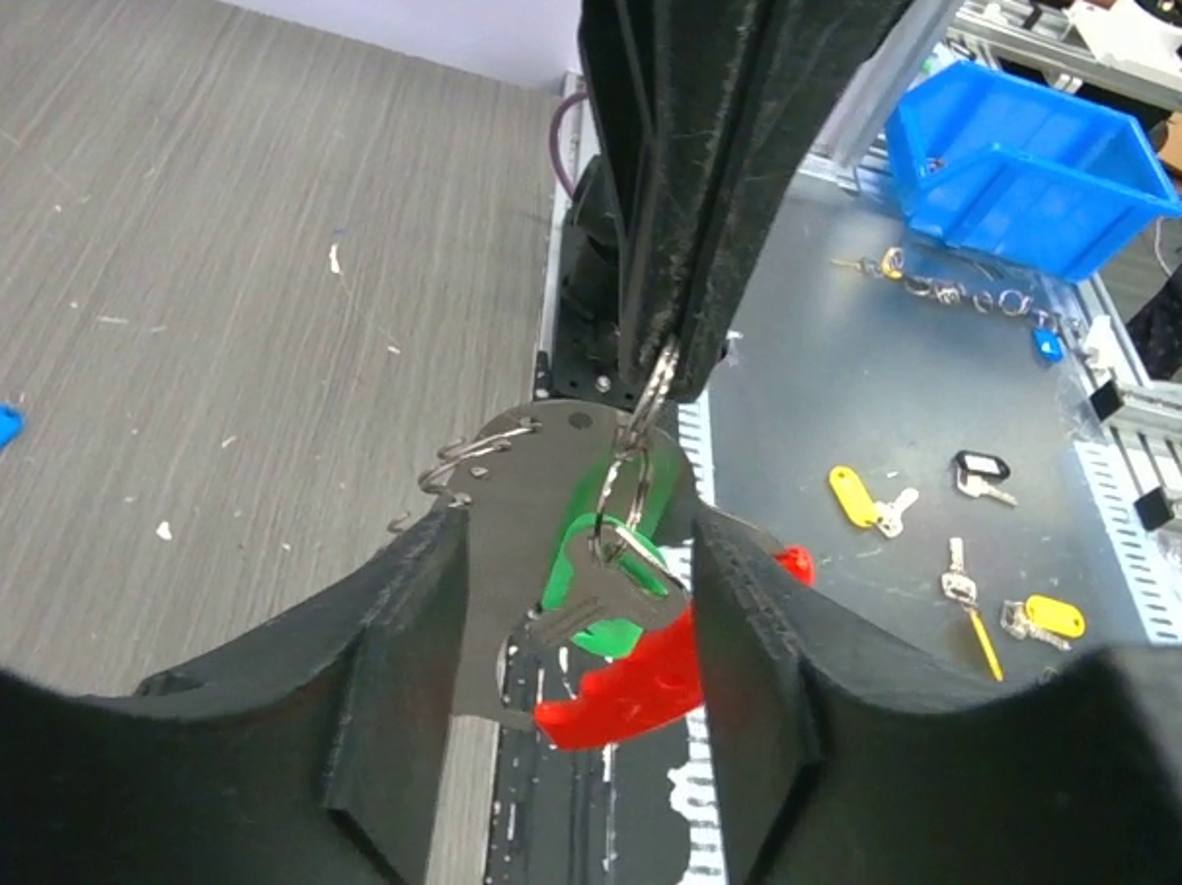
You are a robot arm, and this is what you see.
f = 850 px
The object referred to as the blue bin is roughly 26 cm long.
